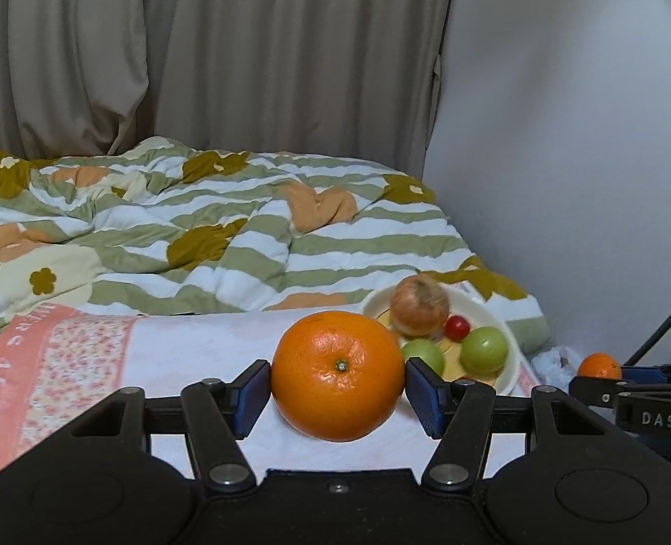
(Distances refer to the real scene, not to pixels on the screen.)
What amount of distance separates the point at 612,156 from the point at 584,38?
313mm

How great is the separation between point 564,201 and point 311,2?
106.4 cm

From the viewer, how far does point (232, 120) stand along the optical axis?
1.341 metres

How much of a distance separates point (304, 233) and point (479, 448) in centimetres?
89.1

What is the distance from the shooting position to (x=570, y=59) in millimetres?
689

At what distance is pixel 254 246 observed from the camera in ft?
2.566

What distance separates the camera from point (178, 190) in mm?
1018

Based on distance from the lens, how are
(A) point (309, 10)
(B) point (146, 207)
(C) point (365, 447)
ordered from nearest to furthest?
(C) point (365, 447), (B) point (146, 207), (A) point (309, 10)

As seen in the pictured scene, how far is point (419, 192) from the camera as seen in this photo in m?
1.211

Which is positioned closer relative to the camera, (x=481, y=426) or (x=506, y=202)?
(x=481, y=426)

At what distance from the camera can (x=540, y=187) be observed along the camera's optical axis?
879mm

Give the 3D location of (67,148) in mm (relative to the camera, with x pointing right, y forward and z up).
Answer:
(-1009, 1081, 475)

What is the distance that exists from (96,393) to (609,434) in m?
0.406

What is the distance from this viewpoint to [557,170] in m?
0.814

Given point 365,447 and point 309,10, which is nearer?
point 365,447

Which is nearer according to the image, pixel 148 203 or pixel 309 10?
pixel 148 203

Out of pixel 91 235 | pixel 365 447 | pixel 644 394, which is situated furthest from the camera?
pixel 91 235

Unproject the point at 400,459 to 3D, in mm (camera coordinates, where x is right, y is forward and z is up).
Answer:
(61, 316, -175)

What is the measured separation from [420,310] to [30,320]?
491 millimetres

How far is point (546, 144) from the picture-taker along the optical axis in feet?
2.728

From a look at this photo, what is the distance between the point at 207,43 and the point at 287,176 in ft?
2.033

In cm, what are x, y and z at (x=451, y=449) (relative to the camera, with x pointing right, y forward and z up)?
(2.5, 7.0, -3.7)

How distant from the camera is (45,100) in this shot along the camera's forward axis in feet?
3.054
